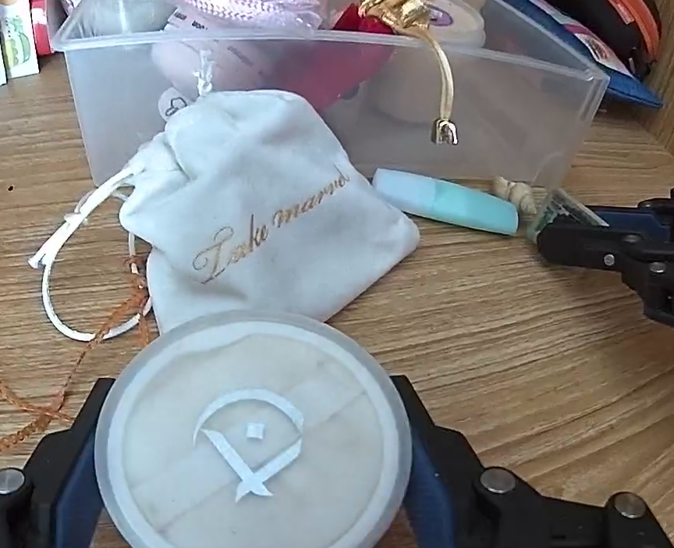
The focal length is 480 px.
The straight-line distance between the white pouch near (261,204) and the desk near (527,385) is twelve centimetres.
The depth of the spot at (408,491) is ten centimetres.
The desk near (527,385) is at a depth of seventeen centimetres.
